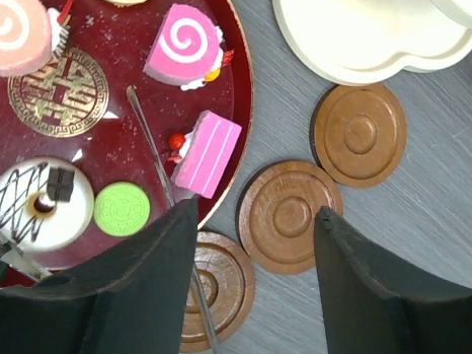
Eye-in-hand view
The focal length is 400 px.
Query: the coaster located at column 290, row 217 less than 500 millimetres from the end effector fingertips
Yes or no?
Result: Yes.
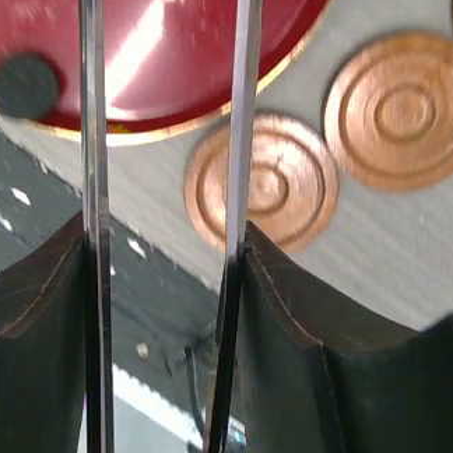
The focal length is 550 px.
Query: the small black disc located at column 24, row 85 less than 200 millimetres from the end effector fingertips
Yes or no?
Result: No.
